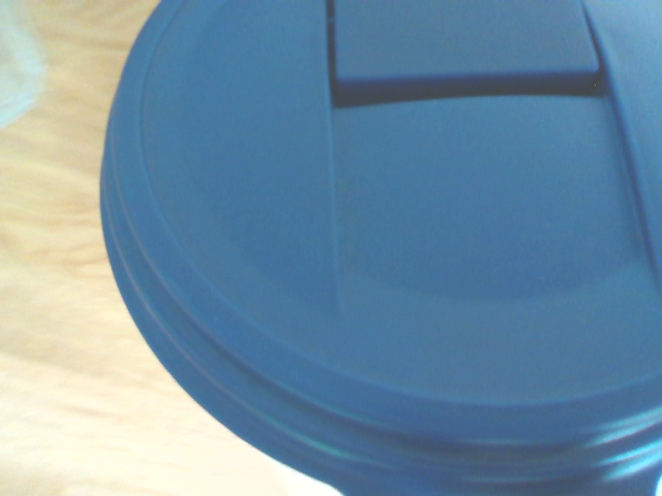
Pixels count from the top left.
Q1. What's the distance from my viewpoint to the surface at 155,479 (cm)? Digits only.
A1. 37.6

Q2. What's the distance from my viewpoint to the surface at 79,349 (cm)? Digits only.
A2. 37.3

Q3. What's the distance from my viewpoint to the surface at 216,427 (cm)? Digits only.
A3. 38.8

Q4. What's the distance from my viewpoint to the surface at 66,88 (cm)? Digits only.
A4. 38.3

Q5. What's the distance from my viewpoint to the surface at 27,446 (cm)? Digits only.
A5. 36.2

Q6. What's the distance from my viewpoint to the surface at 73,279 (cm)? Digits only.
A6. 37.4

